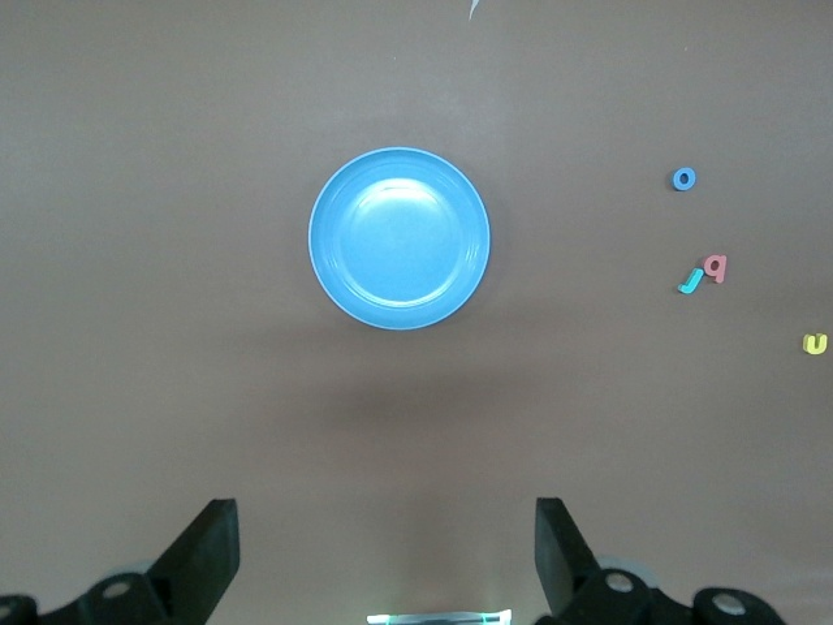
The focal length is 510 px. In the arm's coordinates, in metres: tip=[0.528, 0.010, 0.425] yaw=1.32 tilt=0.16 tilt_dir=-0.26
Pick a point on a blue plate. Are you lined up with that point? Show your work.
Blue plate: pixel (397, 222)
Spot straight below the gripper: (411, 282)
Gap right in the image ≈ -0.013 m
Gap up in the image ≈ 0.068 m
Image right, in the arm's axes = (cos(yaw), sin(yaw)) = (cos(1.32), sin(1.32)) = (0.248, 0.969)
Image up, in the arm's axes = (-sin(yaw), cos(yaw)) = (-0.969, 0.248)
Move = gap right * image right + gap up * image up = -0.013 * (0.248, 0.969) + 0.068 * (-0.969, 0.248) = (-0.069, 0.004) m
New position = tip + move = (0.528, 0.010) + (-0.069, 0.004) = (0.459, 0.014) m
Distance to move = sqrt((-0.069)^2 + 0.004^2) = 0.069 m
Lined up (within 0.02 m)? 0.069 >= 0.02, so no
